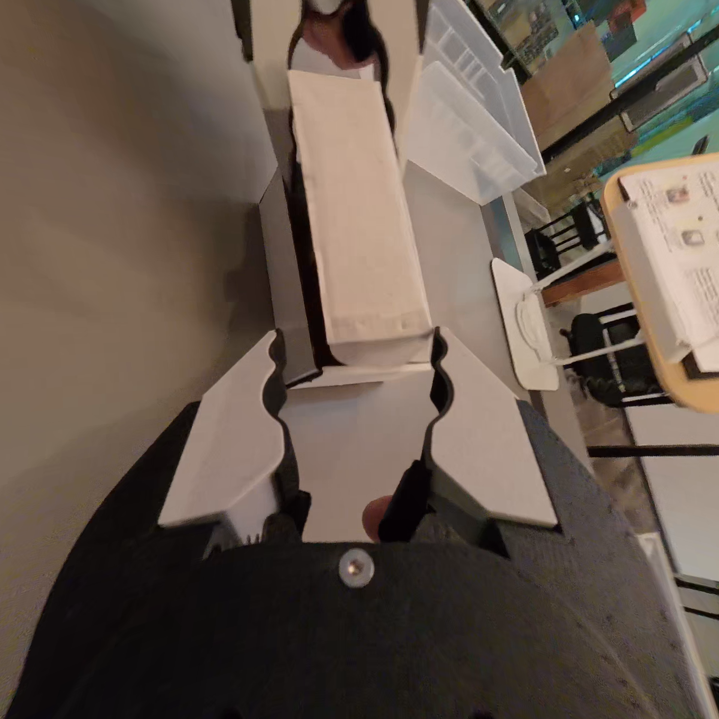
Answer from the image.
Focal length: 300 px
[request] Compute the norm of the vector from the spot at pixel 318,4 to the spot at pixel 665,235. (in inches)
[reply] Somewhere around 18.4 in.
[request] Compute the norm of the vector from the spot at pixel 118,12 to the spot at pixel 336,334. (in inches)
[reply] Somewhere around 11.7 in.
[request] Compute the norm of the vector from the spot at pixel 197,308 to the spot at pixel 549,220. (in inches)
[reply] Somewhere around 187.4 in.
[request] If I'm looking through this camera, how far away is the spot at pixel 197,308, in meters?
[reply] Roughly 0.196 m.
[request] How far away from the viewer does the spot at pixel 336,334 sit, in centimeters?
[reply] 13.1 cm from the camera.
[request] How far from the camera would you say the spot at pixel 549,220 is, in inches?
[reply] It's about 151.2 in away.
